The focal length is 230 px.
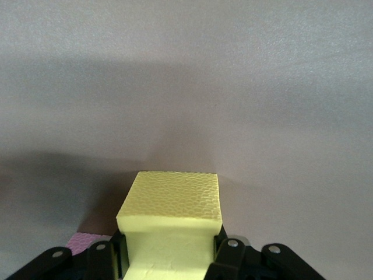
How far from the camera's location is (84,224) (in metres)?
0.195

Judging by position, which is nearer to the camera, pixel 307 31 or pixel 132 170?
pixel 307 31

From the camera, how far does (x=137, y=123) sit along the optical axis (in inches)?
6.44

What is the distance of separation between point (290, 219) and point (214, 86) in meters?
0.123

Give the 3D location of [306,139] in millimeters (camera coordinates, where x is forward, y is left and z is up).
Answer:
(161, -85, 1)

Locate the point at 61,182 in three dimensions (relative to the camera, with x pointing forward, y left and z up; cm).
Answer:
(18.3, 10.4, -3.4)

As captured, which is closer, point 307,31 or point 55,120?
point 307,31

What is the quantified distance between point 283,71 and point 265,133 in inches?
1.69

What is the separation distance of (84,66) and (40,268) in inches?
4.76

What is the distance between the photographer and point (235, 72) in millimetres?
149

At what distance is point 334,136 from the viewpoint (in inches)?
6.25

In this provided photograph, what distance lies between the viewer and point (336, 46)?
141 millimetres

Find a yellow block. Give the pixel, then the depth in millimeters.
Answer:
(169,228), 119 millimeters

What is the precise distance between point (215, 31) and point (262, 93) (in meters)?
0.051

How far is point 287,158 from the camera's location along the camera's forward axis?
0.166 m

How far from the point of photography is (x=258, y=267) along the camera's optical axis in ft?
0.337

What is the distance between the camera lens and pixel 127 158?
172mm
